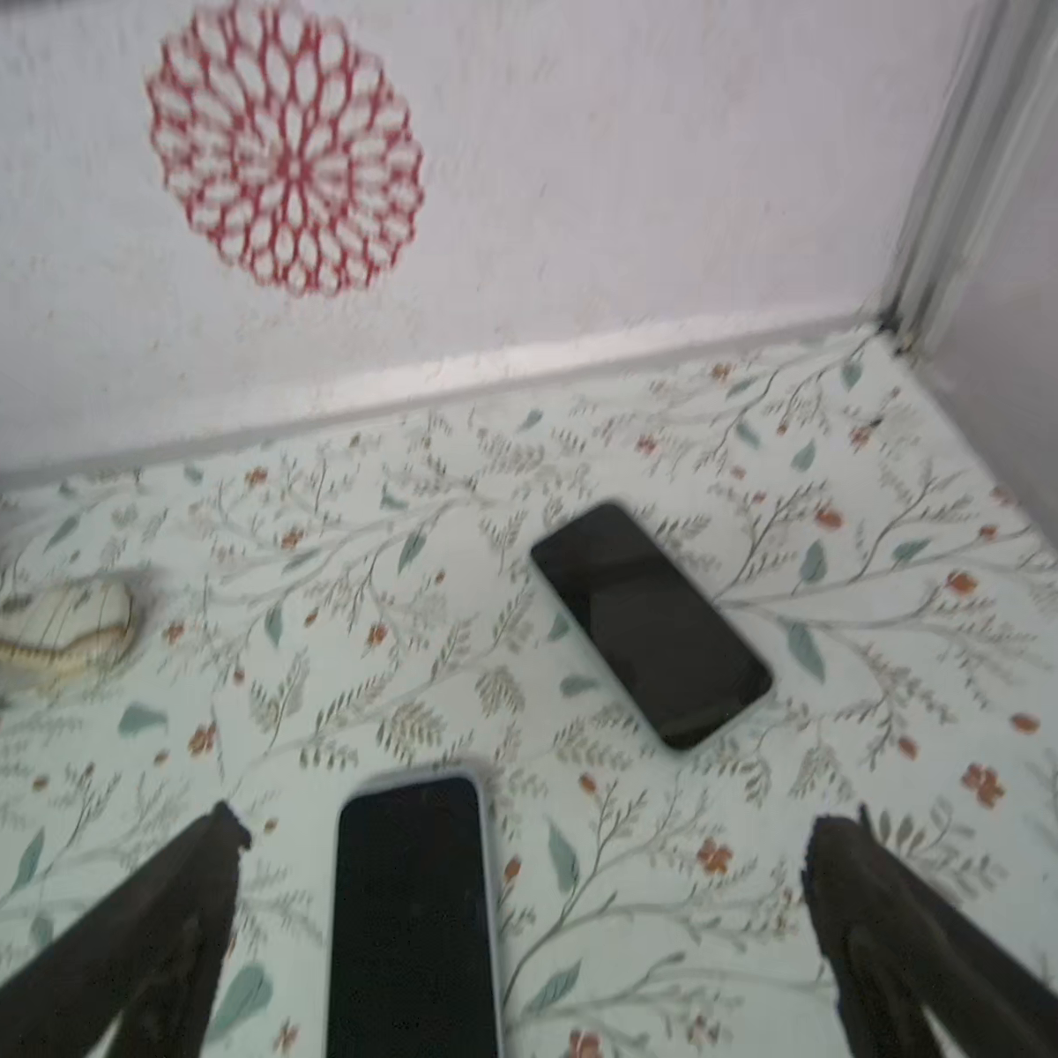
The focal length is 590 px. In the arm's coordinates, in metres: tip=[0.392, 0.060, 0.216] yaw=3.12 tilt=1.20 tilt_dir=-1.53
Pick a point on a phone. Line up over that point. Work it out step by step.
Phone: at (677, 655)
Going straight down, the gripper lands at: (607, 997)
Error right in the picture ≈ 0.051 m
Error up in the picture ≈ 0.137 m
Picture right, in the arm's axes = (cos(yaw), sin(yaw)) = (cos(3.12), sin(3.12)) = (-1.000, 0.022)
Picture up, in the arm's axes = (-sin(yaw), cos(yaw)) = (-0.022, -1.000)
Move = error right × picture right + error up × picture up = 0.051 × (-1.000, 0.022) + 0.137 × (-0.022, -1.000) = (-0.054, -0.136) m
New position = tip + move = (0.392, 0.060) + (-0.054, -0.136) = (0.338, -0.076) m
Length of the move = √((-0.054)² + (-0.136)²) = 0.146 m
Lined up to begin with (within 0.02 m)? 0.146 ≥ 0.02, so no
